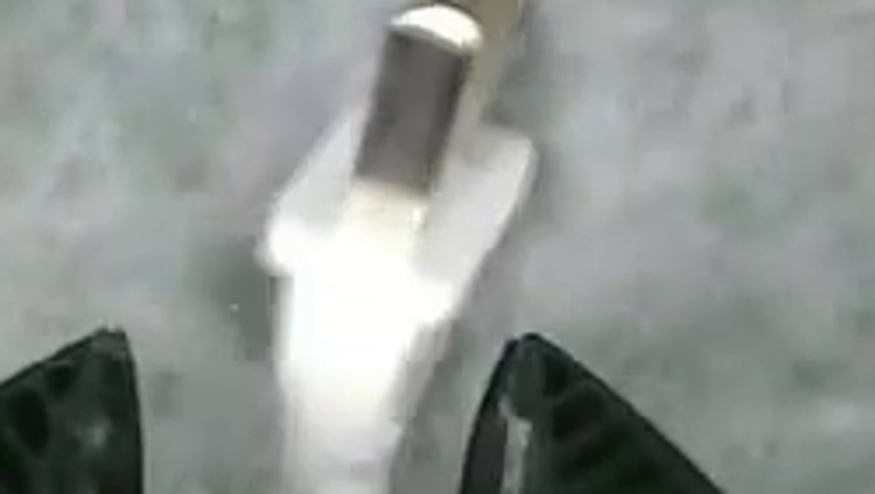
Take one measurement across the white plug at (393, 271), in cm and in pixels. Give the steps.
Real size ≈ 1.7 cm
Opposite edges: (272, 220), (465, 302)
Apparent size = √((465 − 272)² + (302 − 220)²) = 210 px
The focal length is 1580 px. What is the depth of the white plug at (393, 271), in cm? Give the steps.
Depth = focal length × real size / apparent size = 1580 × 1.7 / 210 = 12.8 cm
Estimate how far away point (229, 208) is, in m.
0.138
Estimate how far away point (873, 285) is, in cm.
14.3
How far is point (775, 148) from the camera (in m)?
0.137
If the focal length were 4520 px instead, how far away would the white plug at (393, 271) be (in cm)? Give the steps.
Depth = focal length × real size / apparent size = 4520 × 1.7 / 210 = 36.6 cm
